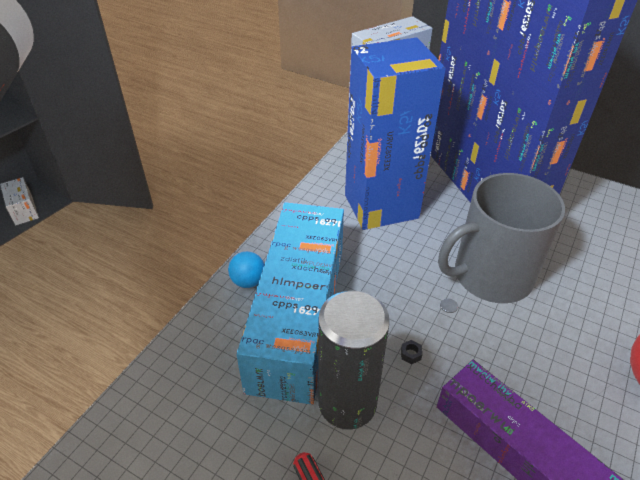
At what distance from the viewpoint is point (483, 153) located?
2.145 feet

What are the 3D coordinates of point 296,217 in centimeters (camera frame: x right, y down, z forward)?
(-2.5, -2.4, 59.0)

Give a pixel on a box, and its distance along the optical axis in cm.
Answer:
(291, 305), 50.7 cm

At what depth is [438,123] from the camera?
736 mm

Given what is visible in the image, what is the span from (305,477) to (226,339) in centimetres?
16.6

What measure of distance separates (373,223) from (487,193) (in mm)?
140

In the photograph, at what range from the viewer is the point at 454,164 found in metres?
0.72

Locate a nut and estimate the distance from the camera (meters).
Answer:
[408,356], 0.537 meters

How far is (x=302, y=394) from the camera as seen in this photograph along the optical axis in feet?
1.64

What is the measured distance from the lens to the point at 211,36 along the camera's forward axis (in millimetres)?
2696

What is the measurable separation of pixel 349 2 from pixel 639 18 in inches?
59.29

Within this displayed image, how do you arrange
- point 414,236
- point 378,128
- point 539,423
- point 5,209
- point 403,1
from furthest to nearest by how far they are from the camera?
point 403,1, point 5,209, point 414,236, point 378,128, point 539,423

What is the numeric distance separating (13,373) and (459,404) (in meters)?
1.28

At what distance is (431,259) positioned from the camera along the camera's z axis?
640 mm

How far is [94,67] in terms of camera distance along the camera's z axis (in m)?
1.47

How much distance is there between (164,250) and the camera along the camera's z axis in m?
1.69

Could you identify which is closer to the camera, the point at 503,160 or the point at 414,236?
the point at 503,160

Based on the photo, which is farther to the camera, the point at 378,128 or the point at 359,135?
the point at 359,135

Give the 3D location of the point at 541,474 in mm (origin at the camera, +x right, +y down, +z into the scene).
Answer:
(171, 181, 434)
